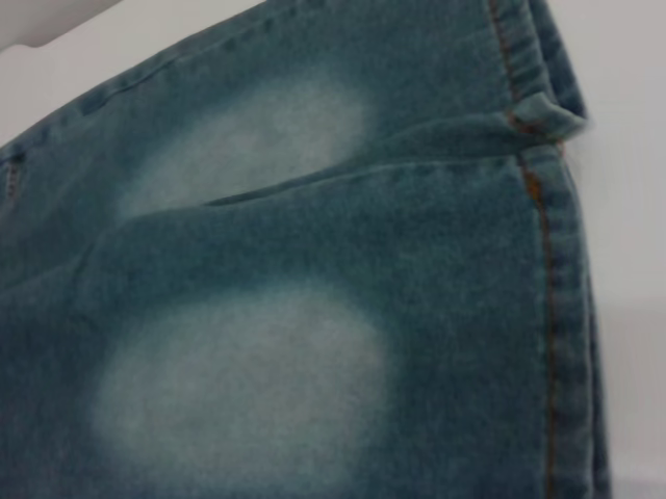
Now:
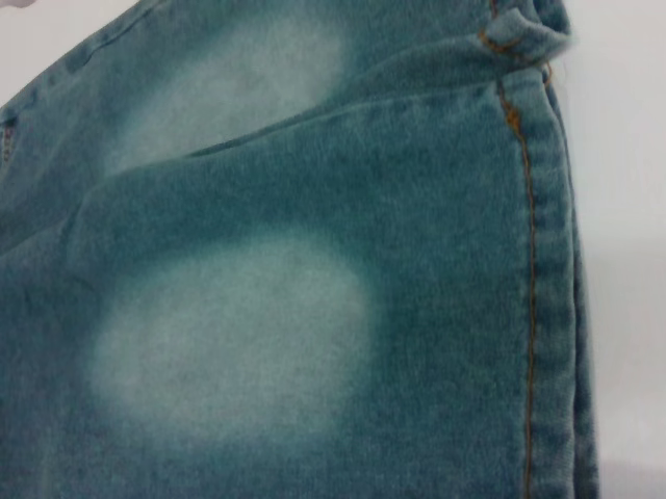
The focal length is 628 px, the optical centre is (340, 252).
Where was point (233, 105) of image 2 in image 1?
[253, 158]
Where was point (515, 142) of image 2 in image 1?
[534, 209]
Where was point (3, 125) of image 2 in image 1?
[9, 160]
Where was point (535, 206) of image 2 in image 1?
[552, 268]
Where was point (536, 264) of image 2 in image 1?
[554, 322]
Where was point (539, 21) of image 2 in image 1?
[558, 103]
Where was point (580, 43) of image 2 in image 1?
[596, 127]
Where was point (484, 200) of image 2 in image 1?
[503, 261]
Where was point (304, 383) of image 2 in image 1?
[319, 431]
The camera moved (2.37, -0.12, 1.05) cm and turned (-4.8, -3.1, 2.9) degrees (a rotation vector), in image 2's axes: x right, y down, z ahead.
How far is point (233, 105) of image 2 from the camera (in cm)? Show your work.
Same point in image 1: (253, 158)
Lens distortion: small
Corrected for the turn = (253, 158) rotated by (4.8, 3.1, -2.9) degrees = (280, 108)
Disparity in x = 280 − 233 = 47 px
Pixels from centre = 280 − 340 = -60 px
Depth = (focal length × move right − pixels from centre × move ahead) ÷ disparity = (628 × 2.37 − (-60) × 1.05) ÷ 47 = (1488.36 − (-63)) ÷ 47 = 1551.36 ÷ 47 = 33.0 cm
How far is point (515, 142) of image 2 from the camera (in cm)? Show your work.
Same point in image 1: (534, 209)
Lens distortion: small
Corrected for the turn = (534, 209) rotated by (4.8, 3.1, -2.9) degrees = (570, 143)
Disparity in x = 570 − 515 = 55 px
Pixels from centre = 570 − 340 = 230 px
Depth = (focal length × move right − pixels from centre × move ahead) ÷ disparity = (628 × 2.37 − 230 × 1.05) ÷ 55 = (1488.36 − 241.5) ÷ 55 = 1246.86 ÷ 55 = 22.7 cm
